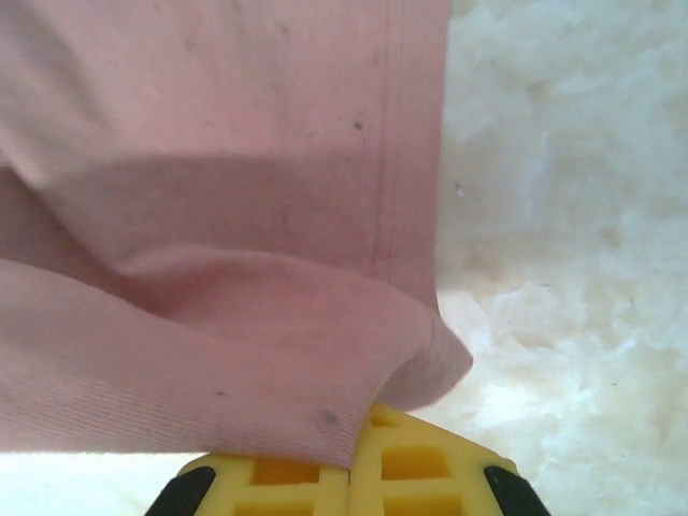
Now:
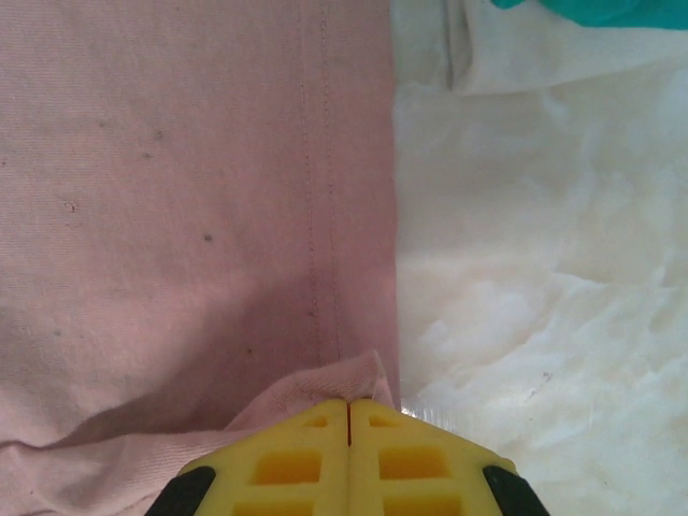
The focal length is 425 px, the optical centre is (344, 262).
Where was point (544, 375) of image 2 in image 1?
[565, 28]
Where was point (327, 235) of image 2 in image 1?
out of view
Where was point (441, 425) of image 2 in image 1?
[482, 50]
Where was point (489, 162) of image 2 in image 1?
out of view
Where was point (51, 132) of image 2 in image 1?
out of view
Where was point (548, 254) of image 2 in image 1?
out of view
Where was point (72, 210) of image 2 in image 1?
out of view
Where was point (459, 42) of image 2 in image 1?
out of view
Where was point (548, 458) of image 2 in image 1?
[566, 108]
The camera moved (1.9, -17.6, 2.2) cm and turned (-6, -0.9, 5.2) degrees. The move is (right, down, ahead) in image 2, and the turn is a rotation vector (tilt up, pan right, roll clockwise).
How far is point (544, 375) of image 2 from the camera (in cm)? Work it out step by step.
Same point in image 1: (565, 28)
Lens distortion: small
Without the rotation = (565, 28) rotated by (6, 0.9, -5.2) degrees = (563, -58)
Shift in y = -58 - 375 = -433 px
Pixels from centre = -58 - 262 = -320 px
Depth = (focal length * move down - pixels from centre * move ahead) / shift = (425 * (-17.6) - (-320) * 2.2) / (-433) = (-7480 - (-704)) / (-433) = -6776 / (-433) = 15.6 cm
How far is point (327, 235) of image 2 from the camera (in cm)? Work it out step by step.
Same point in image 1: out of view, so can't triangulate
Estimated depth ~ 13.2 cm
